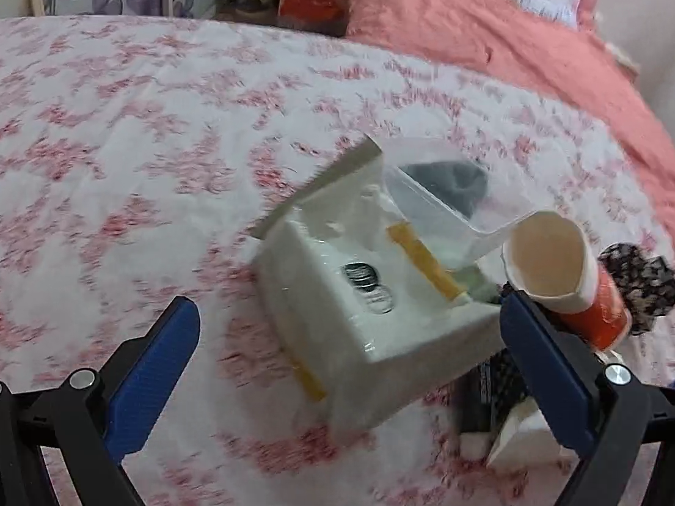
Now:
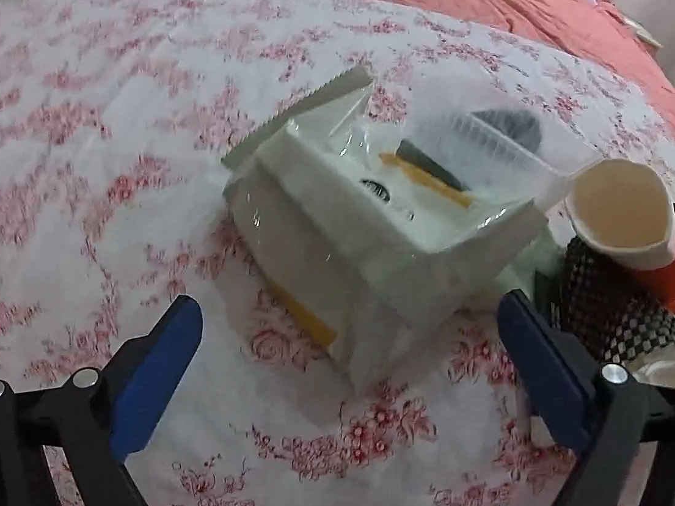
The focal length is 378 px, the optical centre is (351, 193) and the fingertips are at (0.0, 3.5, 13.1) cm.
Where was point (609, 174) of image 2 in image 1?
[541, 225]
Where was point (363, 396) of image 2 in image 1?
[317, 409]
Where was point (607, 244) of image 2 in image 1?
[534, 291]
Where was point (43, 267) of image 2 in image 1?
[46, 293]
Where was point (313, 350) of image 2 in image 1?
[276, 370]
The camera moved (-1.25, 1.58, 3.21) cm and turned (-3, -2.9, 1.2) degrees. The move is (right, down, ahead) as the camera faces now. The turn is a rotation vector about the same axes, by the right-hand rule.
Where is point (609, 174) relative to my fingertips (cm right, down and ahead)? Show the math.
In image 1: (541, 225)
Lens distortion: too large to triangulate
Estimated depth ~ 15.6 cm
Right of the camera ~ 12.8 cm
Down from the camera ~ -0.9 cm
Offset = (right, down, depth) - fingertips = (12.8, -0.9, 15.6) - (0.0, 3.5, 13.1) = (12.8, -4.4, 2.5) cm
Would the fingertips close on that exact spot? no
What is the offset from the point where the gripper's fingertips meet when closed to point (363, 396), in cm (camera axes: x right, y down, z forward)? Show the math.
In image 1: (317, 409)
Lens distortion: too large to triangulate
Estimated depth ~ 13.7 cm
Right of the camera ~ 0.5 cm
Down from the camera ~ 8.2 cm
Offset = (right, down, depth) - fingertips = (0.5, 8.2, 13.7) - (0.0, 3.5, 13.1) = (0.5, 4.7, 0.6) cm
Would the fingertips close on that exact spot? no
